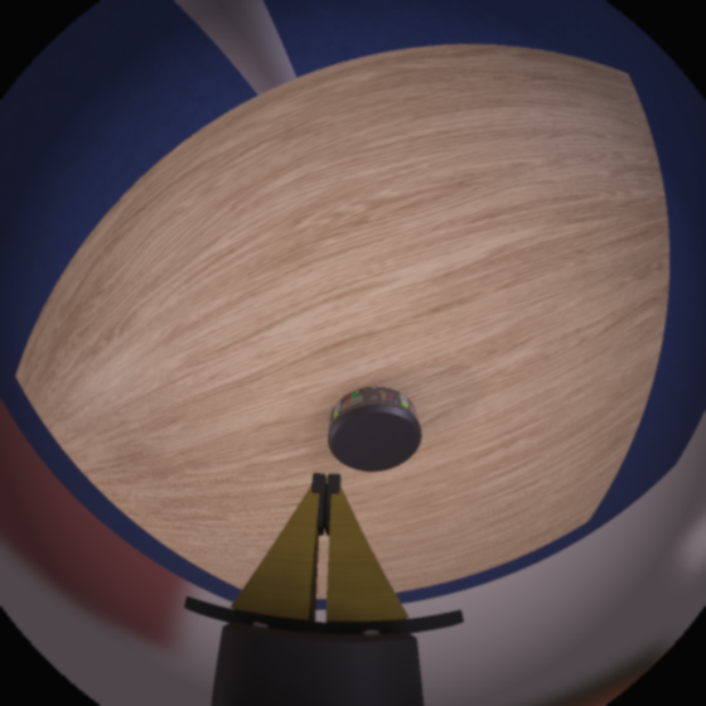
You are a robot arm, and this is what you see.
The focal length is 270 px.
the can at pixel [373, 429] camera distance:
219 millimetres
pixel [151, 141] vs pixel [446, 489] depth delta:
223 millimetres
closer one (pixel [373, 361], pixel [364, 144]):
pixel [364, 144]
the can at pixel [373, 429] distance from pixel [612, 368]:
328 millimetres
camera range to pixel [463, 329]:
217 millimetres
